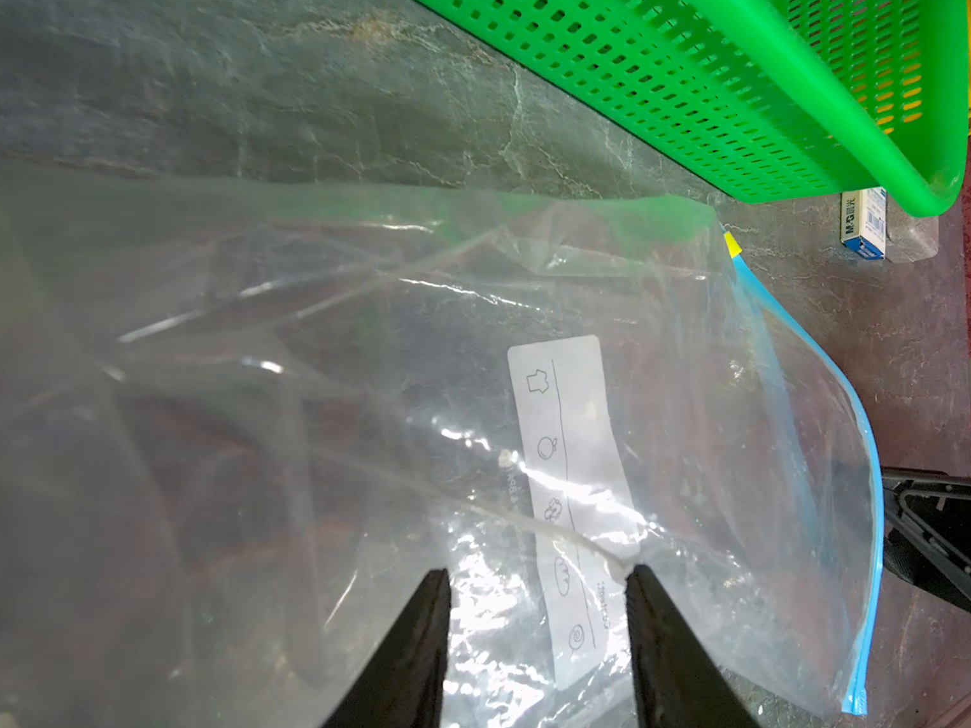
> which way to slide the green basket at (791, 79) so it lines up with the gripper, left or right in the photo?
left
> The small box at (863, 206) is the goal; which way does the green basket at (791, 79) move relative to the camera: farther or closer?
farther
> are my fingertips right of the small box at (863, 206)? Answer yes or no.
no
